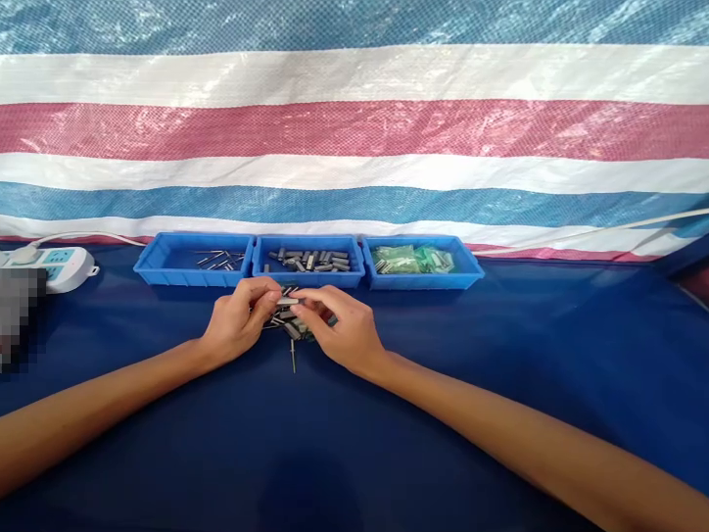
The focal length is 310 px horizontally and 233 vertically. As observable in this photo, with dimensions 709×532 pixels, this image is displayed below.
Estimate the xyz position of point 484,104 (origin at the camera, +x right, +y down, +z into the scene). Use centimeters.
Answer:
(12.5, -20.9, 30.6)

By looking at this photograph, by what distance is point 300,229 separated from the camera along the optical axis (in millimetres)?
439

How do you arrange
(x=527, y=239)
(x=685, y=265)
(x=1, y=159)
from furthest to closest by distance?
1. (x=685, y=265)
2. (x=527, y=239)
3. (x=1, y=159)

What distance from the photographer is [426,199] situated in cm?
41.5

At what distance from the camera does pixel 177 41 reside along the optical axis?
0.696 ft

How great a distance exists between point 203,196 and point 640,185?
0.553 m

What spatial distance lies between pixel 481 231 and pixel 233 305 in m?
0.373

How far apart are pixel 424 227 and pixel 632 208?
0.867 feet

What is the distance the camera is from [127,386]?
10.53 inches

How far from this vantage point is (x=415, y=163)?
1.198 ft

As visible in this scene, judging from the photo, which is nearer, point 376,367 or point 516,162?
point 376,367

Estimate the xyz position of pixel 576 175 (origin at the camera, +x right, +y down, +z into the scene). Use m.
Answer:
(0.250, -0.140, 0.393)

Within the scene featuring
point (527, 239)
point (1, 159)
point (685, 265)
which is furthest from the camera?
point (685, 265)

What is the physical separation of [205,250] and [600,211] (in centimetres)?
56.7

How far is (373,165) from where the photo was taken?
1.151ft

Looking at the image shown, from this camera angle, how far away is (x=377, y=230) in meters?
0.458

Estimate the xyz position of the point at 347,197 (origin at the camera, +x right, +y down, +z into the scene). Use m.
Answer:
(-0.010, -0.119, 0.396)

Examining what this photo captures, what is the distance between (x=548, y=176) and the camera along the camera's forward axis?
0.393m

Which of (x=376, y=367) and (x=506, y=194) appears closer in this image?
(x=376, y=367)

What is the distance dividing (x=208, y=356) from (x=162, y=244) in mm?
239

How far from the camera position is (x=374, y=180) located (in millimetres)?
380

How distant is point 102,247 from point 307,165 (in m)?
0.403
